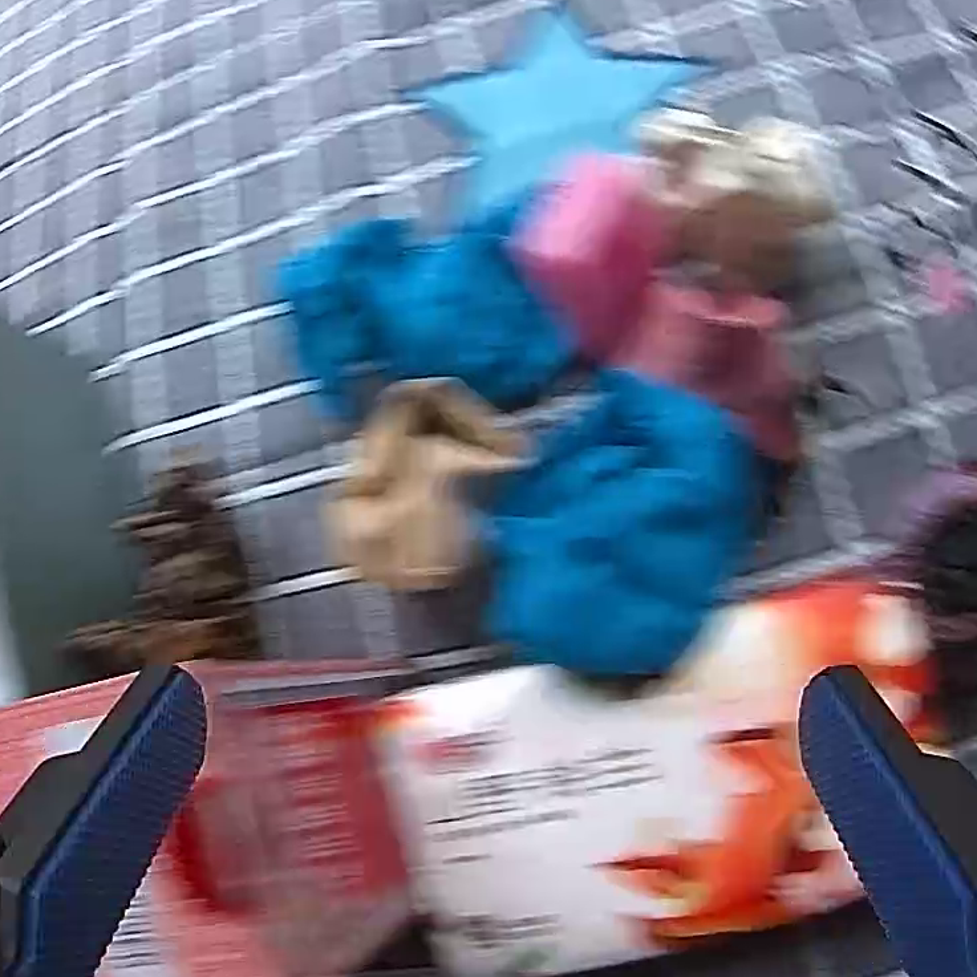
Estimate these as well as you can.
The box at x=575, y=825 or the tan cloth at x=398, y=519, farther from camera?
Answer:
The tan cloth
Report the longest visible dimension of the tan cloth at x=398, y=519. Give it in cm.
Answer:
6.5 cm
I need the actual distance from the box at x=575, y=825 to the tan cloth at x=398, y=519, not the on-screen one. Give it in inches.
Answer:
4.0 in
